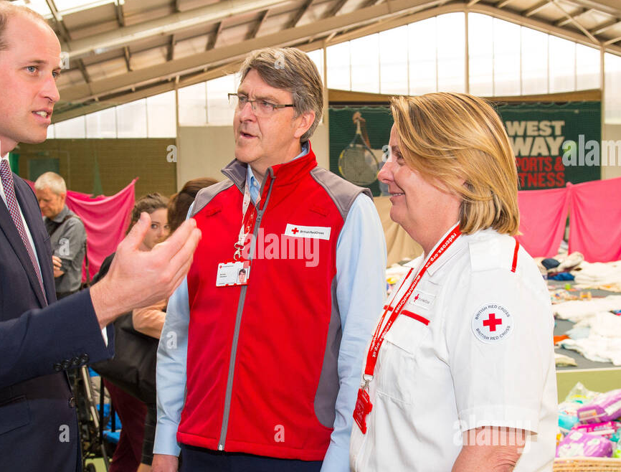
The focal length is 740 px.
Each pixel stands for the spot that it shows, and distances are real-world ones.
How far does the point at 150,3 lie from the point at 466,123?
1142 cm

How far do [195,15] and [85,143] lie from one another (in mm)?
6277

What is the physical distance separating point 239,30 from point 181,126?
3.37 metres

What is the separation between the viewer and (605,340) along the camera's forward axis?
336 inches

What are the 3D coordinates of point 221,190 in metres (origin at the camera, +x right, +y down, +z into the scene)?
(-0.24, -0.12, 1.99)

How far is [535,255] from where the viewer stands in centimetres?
1579

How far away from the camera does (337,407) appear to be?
1748mm

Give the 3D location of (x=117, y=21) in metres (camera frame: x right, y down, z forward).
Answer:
(-3.13, -3.47, 12.17)

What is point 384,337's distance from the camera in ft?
4.77

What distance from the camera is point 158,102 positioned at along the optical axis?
18.6m

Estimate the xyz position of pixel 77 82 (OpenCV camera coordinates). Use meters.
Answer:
(-4.87, -3.20, 15.59)

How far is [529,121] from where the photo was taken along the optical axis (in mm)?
20385

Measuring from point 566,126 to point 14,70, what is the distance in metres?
21.0

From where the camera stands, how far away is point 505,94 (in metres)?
20.6

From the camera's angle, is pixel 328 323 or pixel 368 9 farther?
pixel 368 9

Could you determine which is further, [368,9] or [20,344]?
[368,9]

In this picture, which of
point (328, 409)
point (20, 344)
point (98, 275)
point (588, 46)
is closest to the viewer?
point (20, 344)

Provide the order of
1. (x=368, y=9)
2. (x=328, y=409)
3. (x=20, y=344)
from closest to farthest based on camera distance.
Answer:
(x=20, y=344) < (x=328, y=409) < (x=368, y=9)

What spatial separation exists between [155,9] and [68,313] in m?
12.1

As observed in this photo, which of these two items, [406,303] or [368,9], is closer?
[406,303]

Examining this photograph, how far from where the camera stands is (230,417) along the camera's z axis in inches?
68.1

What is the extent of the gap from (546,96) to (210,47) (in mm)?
9450

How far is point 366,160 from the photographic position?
18.8m
